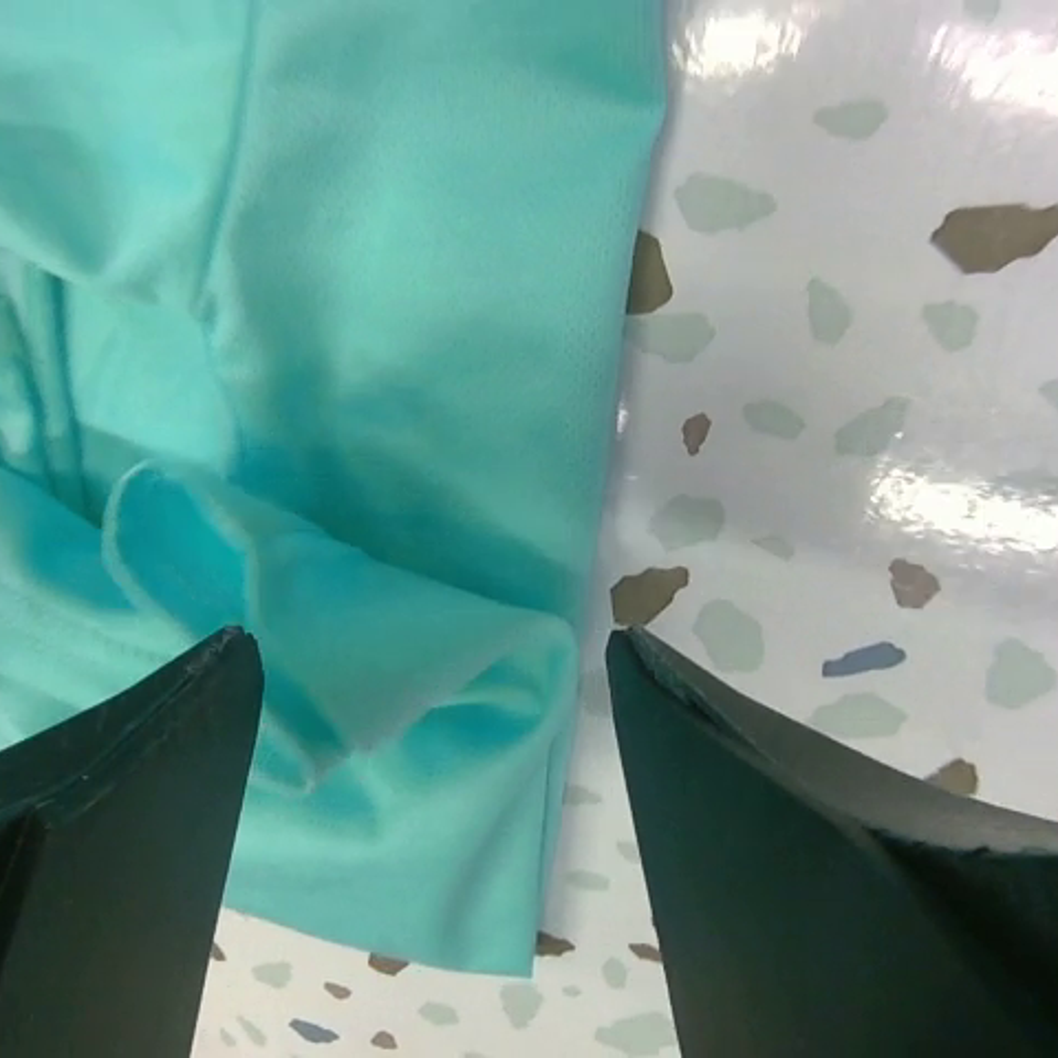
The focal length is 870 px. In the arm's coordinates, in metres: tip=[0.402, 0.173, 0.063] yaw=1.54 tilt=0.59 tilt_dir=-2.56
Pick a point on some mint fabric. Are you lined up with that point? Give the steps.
Mint fabric: pixel (192, 318)
Where the gripper would land: (507, 548)
Error right in the image: about -0.067 m
Error up in the image: about 0.047 m
Image right, in the arm's axes = (cos(yaw), sin(yaw)) = (cos(1.54), sin(1.54)) = (0.031, 1.000)
Image up, in the arm's axes = (-sin(yaw), cos(yaw)) = (-1.000, 0.031)
Move = error right * image right + error up * image up = -0.067 * (0.031, 1.000) + 0.047 * (-1.000, 0.031) = (-0.049, -0.066) m
Goal = tip + move = (0.402, 0.173) + (-0.049, -0.066) = (0.353, 0.107) m
Distance to move = sqrt((-0.049)^2 + (-0.066)^2) = 0.082 m
Lined up (within 0.02 m)? 0.082 >= 0.02, so no
